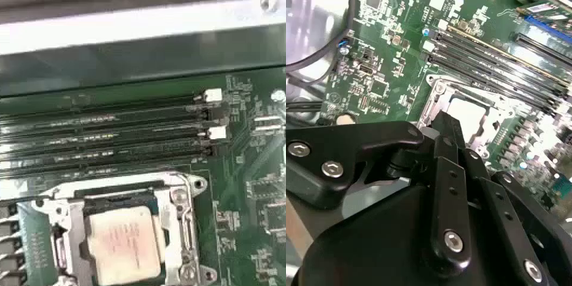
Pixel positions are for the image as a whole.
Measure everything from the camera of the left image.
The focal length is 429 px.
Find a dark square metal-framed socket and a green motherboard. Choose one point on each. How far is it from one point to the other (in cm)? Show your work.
Dark square metal-framed socket: at (120, 242), depth: about 24.8 cm
Green motherboard: at (269, 219), depth: about 26.1 cm
Difference in the image plane: about 9.0 cm
Depth difference = 26.1 - 24.8 = 1.3 cm
Straight-line distance = sqrt(difference in the image plane^2 + depth difference^2) = sqrt(9.0^2 + 1.3^2) = 9.1 cm
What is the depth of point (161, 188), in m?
0.25
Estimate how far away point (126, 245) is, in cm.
24.8
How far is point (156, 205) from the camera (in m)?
0.25
